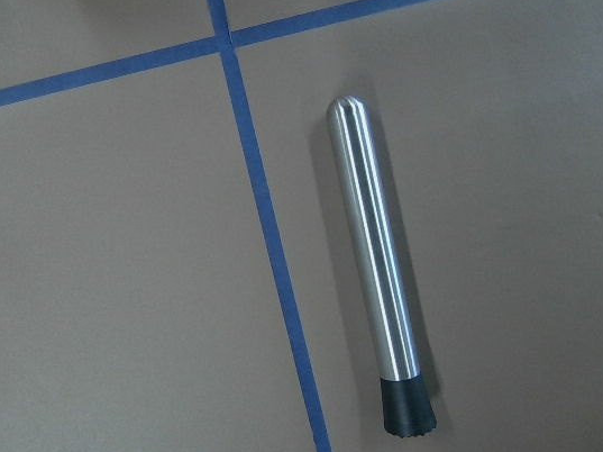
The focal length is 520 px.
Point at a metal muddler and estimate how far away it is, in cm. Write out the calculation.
Location: (409, 414)
Edge pixels: (337, 98), (413, 436)
Size in the image = √((413 - 337)² + (436 - 98)²) = 346 px
Physical size ≈ 20.8 cm
Distance = focal length × physical size / size in the image = 520 × 20.8 / 346 = 31.3 cm
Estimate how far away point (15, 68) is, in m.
0.316
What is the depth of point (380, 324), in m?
0.319
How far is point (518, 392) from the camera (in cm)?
34.2
